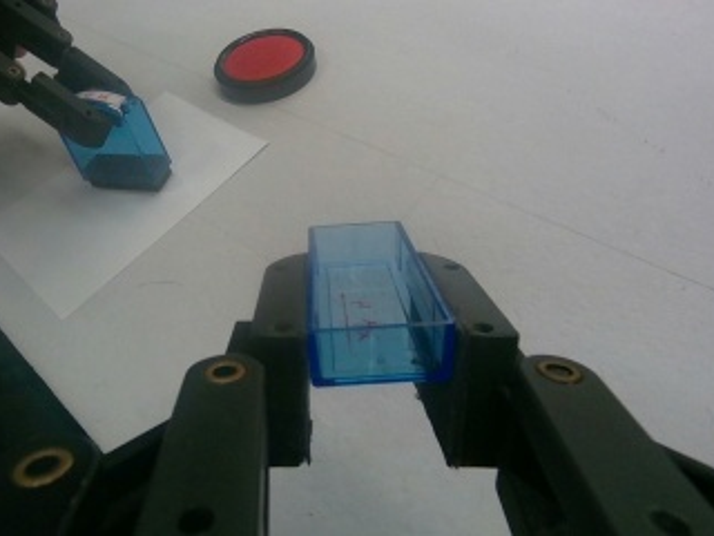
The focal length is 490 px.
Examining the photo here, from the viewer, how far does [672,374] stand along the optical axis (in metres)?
0.185

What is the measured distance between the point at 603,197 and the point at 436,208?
7.7cm

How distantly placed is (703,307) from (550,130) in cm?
11.6

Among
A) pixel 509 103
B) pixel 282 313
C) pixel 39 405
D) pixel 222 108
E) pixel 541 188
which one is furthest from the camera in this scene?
pixel 222 108

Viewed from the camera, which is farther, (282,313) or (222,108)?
(222,108)

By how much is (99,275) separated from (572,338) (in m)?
0.221

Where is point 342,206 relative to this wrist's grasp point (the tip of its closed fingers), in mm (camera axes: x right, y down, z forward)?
(-8, -38, 137)

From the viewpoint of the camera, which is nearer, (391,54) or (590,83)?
(590,83)

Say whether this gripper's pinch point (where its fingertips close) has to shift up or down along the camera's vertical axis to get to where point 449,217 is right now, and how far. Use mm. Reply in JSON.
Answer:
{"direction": "up", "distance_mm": 31}

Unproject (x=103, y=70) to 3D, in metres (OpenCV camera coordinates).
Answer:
(-0.143, -0.111, 0.261)

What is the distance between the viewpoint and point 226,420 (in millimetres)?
60

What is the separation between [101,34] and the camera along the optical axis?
0.392 metres

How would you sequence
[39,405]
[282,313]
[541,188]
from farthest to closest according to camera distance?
[541,188] > [39,405] > [282,313]

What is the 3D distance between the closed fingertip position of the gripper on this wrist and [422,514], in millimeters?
94

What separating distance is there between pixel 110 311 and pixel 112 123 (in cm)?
9.6

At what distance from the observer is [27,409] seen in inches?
7.95

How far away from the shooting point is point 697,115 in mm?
262

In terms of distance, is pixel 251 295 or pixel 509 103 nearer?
pixel 251 295

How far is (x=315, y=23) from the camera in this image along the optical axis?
36.3cm

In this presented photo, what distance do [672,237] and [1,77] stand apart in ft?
1.018

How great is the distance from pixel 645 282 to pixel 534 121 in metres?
0.109

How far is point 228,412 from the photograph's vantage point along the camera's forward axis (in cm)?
6.1

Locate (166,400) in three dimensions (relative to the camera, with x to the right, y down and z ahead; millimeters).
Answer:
(-79, 55, 196)

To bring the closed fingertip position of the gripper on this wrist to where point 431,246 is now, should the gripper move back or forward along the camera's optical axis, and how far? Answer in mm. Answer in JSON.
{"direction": "forward", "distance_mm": 116}

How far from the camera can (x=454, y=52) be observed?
0.319 metres

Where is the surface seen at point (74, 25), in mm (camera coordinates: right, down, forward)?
(-250, -215, 407)

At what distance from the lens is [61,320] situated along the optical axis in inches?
8.82
